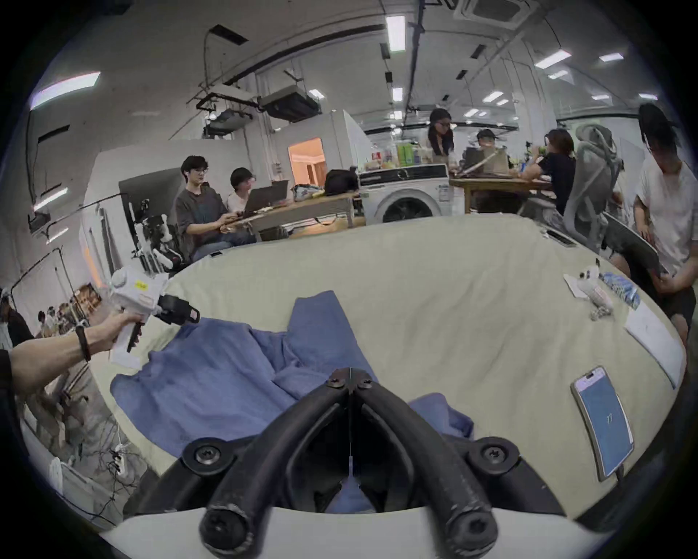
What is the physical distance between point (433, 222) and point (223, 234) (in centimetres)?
165.6

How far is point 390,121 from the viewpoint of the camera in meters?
6.376

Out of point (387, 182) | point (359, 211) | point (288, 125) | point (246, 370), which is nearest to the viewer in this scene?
point (246, 370)

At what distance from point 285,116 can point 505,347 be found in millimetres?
6581

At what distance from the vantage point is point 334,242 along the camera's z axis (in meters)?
0.869

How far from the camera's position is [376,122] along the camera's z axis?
6.411 m

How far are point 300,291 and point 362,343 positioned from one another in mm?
252

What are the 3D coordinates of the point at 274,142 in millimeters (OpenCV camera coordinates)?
(-2353, -4325, 5326)

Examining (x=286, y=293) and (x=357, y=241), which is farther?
(x=357, y=241)

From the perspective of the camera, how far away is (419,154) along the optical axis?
1.141 meters

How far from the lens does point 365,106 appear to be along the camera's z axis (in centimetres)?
590.3

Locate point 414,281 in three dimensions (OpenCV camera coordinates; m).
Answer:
(0.144, 0.004, 0.440)

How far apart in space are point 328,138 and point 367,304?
6462 mm

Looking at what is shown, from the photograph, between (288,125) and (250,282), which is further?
(288,125)

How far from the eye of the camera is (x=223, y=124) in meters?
3.847

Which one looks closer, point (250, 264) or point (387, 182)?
point (250, 264)

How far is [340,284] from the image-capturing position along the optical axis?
1.647 feet

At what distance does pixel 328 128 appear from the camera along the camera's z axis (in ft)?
16.626

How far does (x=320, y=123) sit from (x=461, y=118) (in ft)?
17.615

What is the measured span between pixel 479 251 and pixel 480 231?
228 millimetres

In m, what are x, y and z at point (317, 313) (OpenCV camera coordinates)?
(-0.057, 0.061, 0.372)

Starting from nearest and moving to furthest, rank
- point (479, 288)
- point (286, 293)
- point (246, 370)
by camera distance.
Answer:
point (246, 370) → point (479, 288) → point (286, 293)

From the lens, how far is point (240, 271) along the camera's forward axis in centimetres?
75.9
